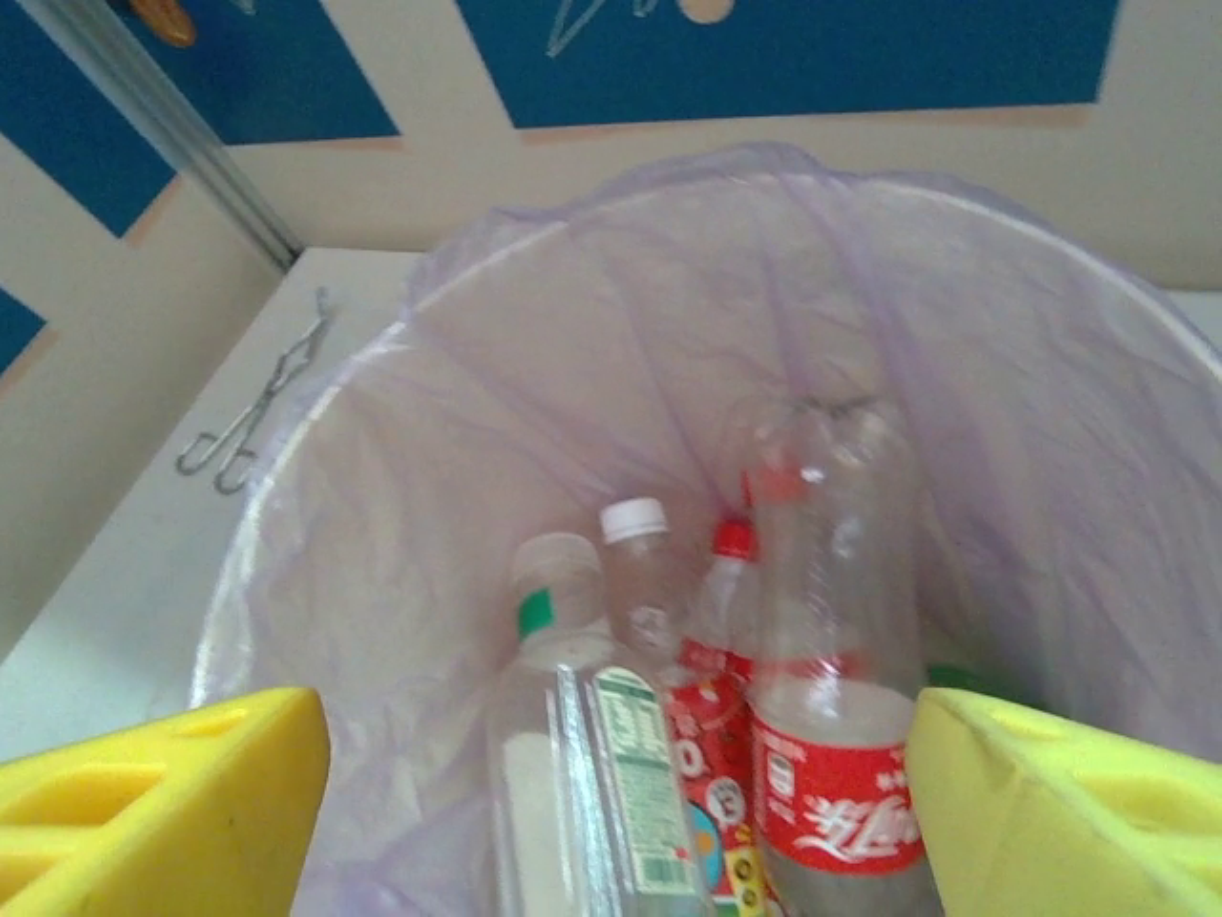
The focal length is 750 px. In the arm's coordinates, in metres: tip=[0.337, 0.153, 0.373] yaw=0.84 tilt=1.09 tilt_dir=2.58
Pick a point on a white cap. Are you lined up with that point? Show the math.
White cap: at (634, 516)
Where the gripper would land if lowered vertically: (793, 883)
Error right in the image ≈ -0.053 m
Error up in the image ≈ 0.149 m
Image right, in the arm's axes = (cos(yaw), sin(yaw)) = (cos(0.84), sin(0.84)) = (0.667, 0.745)
Image up, in the arm's axes = (-sin(yaw), cos(yaw)) = (-0.745, 0.667)
Move = error right × image right + error up × image up = -0.053 × (0.667, 0.745) + 0.149 × (-0.745, 0.667) = (-0.146, 0.060) m
Goal = tip + move = (0.337, 0.153) + (-0.146, 0.060) = (0.191, 0.213) m
Length of the move = √((-0.146)² + 0.060²) = 0.158 m
Lined up (within 0.02 m)? 0.158 ≥ 0.02, so no
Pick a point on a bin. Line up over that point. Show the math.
Bin: at (566, 363)
Where the gripper would land if lowered vertically: (793, 883)
Error right in the image ≈ -0.055 m
Error up in the image ≈ 0.166 m
Image right, in the arm's axes = (cos(yaw), sin(yaw)) = (cos(0.84), sin(0.84)) = (0.667, 0.745)
Image up, in the arm's axes = (-sin(yaw), cos(yaw)) = (-0.745, 0.667)
Move = error right × image right + error up × image up = -0.055 × (0.667, 0.745) + 0.166 × (-0.745, 0.667) = (-0.160, 0.070) m
Goal = tip + move = (0.337, 0.153) + (-0.160, 0.070) = (0.177, 0.223) m
Length of the move = √((-0.160)² + 0.070²) = 0.175 m
Already lined up (within 0.02 m)? 0.175 ≥ 0.02, so no
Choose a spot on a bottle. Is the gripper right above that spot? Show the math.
Bottle: at (833, 476)
Where the gripper would land if lowered vertically: (793, 883)
Error right in the image ≈ 0.036 m
Error up in the image ≈ 0.121 m
Image right, in the arm's axes = (cos(yaw), sin(yaw)) = (cos(0.84), sin(0.84)) = (0.667, 0.745)
Image up, in the arm's axes = (-sin(yaw), cos(yaw)) = (-0.745, 0.667)
Move = error right × image right + error up × image up = 0.036 × (0.667, 0.745) + 0.121 × (-0.745, 0.667) = (-0.066, 0.108) m
Goal = tip + move = (0.337, 0.153) + (-0.066, 0.108) = (0.271, 0.261) m
Length of the move = √((-0.066)² + 0.108²) = 0.127 m
Lined up (within 0.02 m)? 0.127 ≥ 0.02, so no
